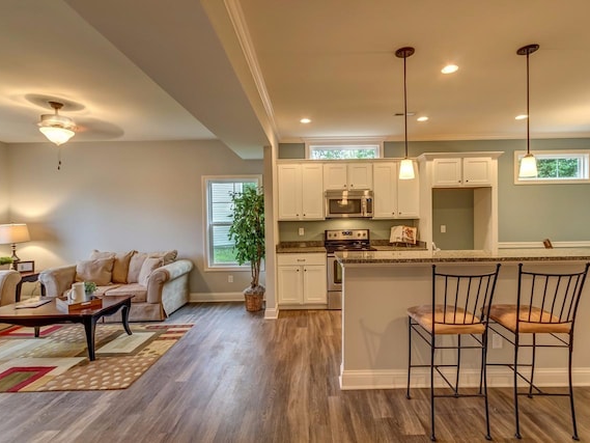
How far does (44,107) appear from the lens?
3.83m

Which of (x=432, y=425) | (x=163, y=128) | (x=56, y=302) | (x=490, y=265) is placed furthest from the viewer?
(x=163, y=128)

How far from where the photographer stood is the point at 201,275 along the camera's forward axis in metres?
5.43

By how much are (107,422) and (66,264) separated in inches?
162

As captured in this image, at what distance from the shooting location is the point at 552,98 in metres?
3.51

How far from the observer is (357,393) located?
2.48 metres

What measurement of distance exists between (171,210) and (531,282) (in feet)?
16.6

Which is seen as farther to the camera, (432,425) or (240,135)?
(240,135)

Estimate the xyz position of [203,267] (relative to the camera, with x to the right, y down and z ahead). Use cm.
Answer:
(-156, 79, 542)

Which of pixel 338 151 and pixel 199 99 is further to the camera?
pixel 338 151

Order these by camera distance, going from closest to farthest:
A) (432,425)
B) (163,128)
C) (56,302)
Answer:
(432,425) → (56,302) → (163,128)

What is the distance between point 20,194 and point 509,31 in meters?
7.06

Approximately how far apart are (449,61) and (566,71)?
1.23 metres

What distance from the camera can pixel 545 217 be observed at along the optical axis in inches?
197

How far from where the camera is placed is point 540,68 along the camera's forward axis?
9.25 ft

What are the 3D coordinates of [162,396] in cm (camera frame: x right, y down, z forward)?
(-107, 141, 255)

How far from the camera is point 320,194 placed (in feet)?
16.3

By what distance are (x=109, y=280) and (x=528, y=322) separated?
5145 millimetres

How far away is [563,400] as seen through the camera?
89.5 inches

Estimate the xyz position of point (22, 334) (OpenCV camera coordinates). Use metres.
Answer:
(-3.43, 1.43, 4.06)

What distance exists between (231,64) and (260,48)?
597 millimetres

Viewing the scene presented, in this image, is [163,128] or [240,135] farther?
[163,128]

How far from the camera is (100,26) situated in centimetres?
169
